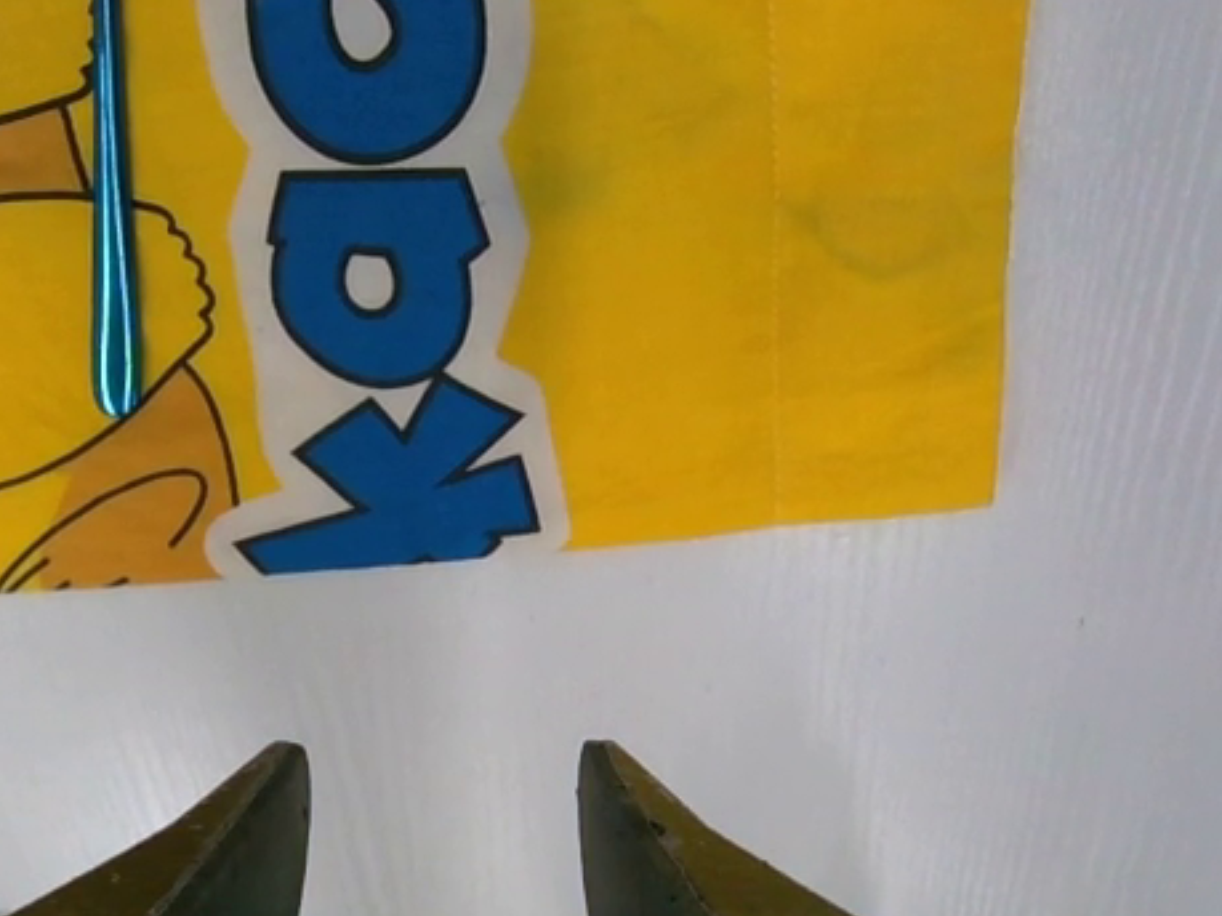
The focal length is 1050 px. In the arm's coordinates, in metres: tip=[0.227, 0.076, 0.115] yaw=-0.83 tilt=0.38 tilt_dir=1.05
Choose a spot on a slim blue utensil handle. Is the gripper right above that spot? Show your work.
Slim blue utensil handle: pixel (113, 203)
Going straight down, the gripper lands at: (499, 480)
Error right in the picture ≈ -0.081 m
Error up in the picture ≈ 0.058 m
Picture right, in the arm's axes = (cos(yaw), sin(yaw)) = (cos(-0.83), sin(-0.83)) = (0.675, -0.738)
Picture up, in the arm's axes = (-sin(yaw), cos(yaw)) = (0.738, 0.675)
Move = error right * picture right + error up * picture up = -0.081 * (0.675, -0.738) + 0.058 * (0.738, 0.675) = (-0.012, 0.099) m
New position = tip + move = (0.227, 0.076) + (-0.012, 0.099) = (0.215, 0.175) m
Length of the move = sqrt((-0.012)^2 + 0.099^2) = 0.100 m
Lined up (within 0.02 m)? 0.100 >= 0.02, so no
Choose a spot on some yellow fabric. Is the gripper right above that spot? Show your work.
Yellow fabric: pixel (760, 158)
Going straight down, the gripper lands at: (499, 480)
Error right in the picture ≈ 0.048 m
Error up in the picture ≈ 0.070 m
Picture right, in the arm's axes = (cos(yaw), sin(yaw)) = (cos(-0.83), sin(-0.83)) = (0.675, -0.738)
Picture up, in the arm's axes = (-sin(yaw), cos(yaw)) = (0.738, 0.675)
Move = error right * picture right + error up * picture up = 0.048 * (0.675, -0.738) + 0.070 * (0.738, 0.675) = (0.084, 0.012) m
New position = tip + move = (0.227, 0.076) + (0.084, 0.012) = (0.311, 0.088) m
Length of the move = sqrt(0.084^2 + 0.012^2) = 0.085 m
Lined up (within 0.02 m)? 0.085 >= 0.02, so no
